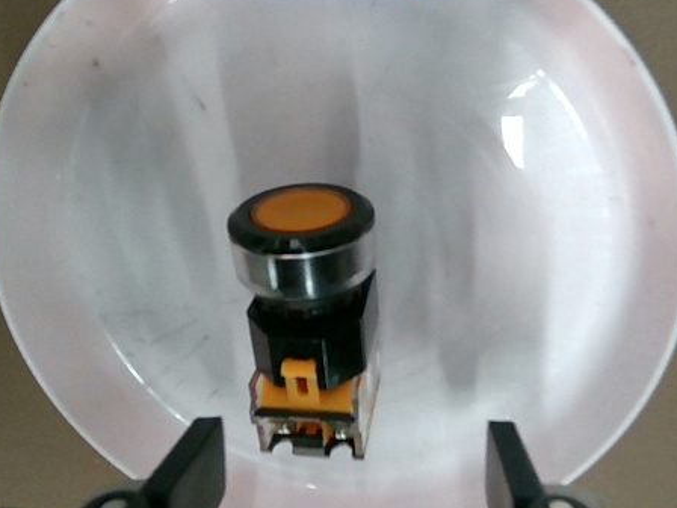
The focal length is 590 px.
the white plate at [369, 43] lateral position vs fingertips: right 0.004 m
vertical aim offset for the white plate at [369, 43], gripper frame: up 0.108 m
